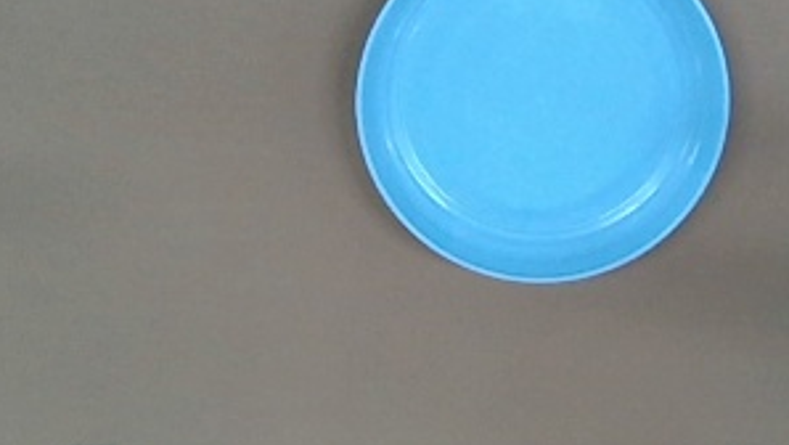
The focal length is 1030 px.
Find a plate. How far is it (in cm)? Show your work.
Pixel: (541, 80)
Edges: (358, 101), (729, 101)
Apparent size = 729 - 358 = 371 px
Real size: about 19.8 cm
Depth = focal length * real size / apparent size = 1030 * 19.8 / 371 = 55.0 cm
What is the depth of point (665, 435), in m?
0.61
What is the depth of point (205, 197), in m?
0.58
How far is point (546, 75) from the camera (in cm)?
55.8
